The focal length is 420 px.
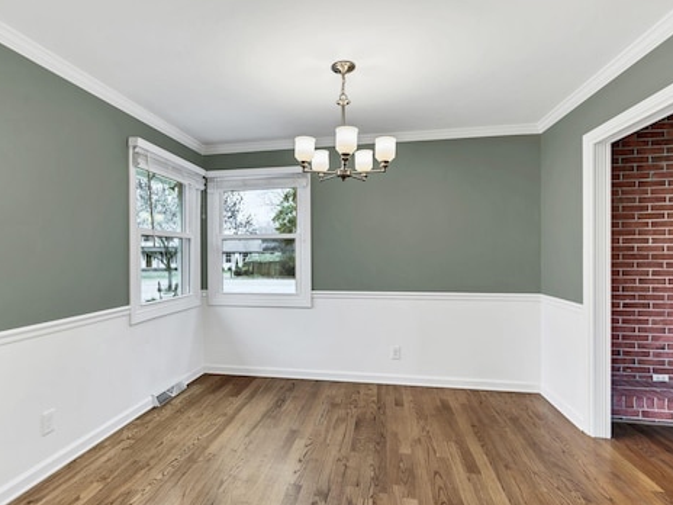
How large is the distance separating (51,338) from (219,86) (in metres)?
1.95

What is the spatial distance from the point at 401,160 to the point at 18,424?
3.57 meters

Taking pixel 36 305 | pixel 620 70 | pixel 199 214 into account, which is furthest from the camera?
pixel 199 214

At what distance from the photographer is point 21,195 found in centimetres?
213

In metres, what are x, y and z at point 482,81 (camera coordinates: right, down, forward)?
(0.98, -1.16, 2.93)

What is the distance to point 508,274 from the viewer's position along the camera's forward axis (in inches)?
158

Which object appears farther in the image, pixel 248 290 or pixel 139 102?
pixel 248 290

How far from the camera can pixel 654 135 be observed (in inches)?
138

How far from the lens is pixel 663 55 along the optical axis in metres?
2.33

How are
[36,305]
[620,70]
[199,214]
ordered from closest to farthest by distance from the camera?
1. [36,305]
2. [620,70]
3. [199,214]

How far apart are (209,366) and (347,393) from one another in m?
1.56

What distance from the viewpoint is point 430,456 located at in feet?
8.68

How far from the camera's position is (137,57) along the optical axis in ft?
7.86

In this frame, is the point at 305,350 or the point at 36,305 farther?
the point at 305,350

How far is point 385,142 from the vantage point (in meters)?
2.60

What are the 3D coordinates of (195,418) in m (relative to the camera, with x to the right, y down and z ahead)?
(-1.11, 1.29, 3.14)

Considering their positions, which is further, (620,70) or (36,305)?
(620,70)

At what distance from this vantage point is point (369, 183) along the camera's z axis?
4.17m

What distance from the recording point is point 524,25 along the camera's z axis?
2221 mm

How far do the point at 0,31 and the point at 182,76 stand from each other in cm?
96

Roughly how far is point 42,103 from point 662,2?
3.23m

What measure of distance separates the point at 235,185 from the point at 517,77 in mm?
2717

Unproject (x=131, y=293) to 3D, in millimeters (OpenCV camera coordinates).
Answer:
(-1578, 317, 3069)
